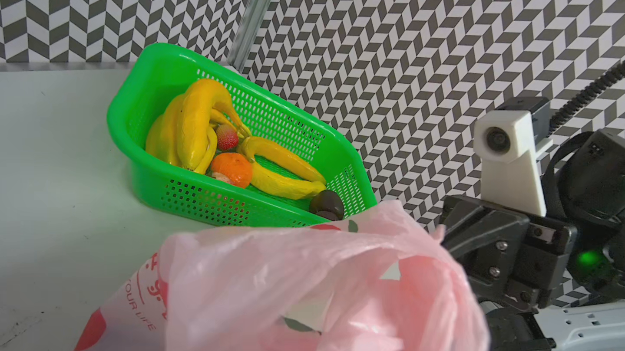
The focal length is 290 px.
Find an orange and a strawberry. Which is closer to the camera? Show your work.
Orange: pixel (230, 163), depth ≈ 42.6 cm
Strawberry: pixel (228, 136), depth ≈ 47.8 cm
Compare the depths: 42.6 < 47.8
Answer: orange
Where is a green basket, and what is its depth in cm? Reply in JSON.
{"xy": [176, 191], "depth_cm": 33.7}
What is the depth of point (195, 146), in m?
0.343
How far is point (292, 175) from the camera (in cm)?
57.2
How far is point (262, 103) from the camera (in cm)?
50.6
